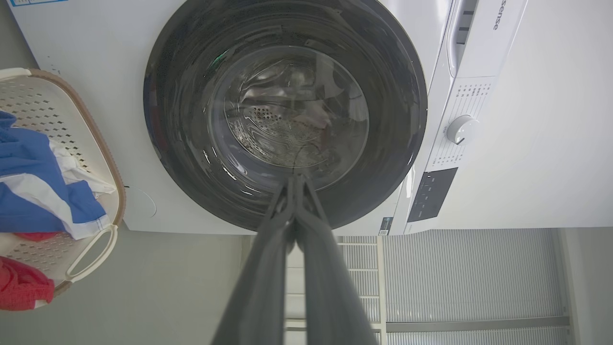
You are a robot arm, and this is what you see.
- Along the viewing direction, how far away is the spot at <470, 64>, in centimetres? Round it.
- 39 centimetres
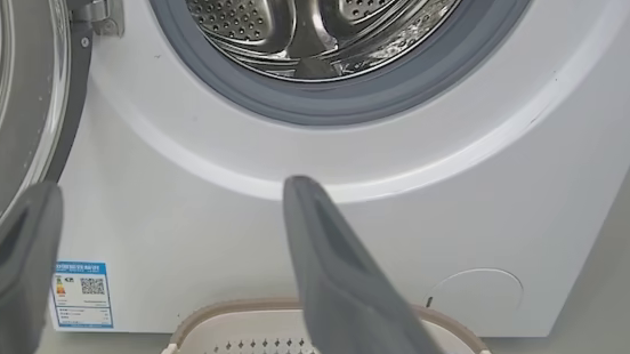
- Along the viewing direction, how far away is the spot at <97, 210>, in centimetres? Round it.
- 56 centimetres
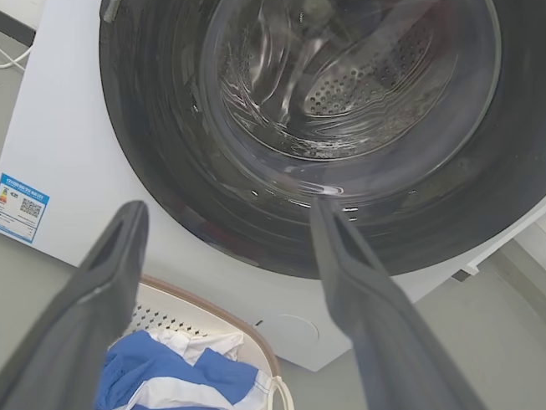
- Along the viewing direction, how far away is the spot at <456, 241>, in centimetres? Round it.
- 50 centimetres
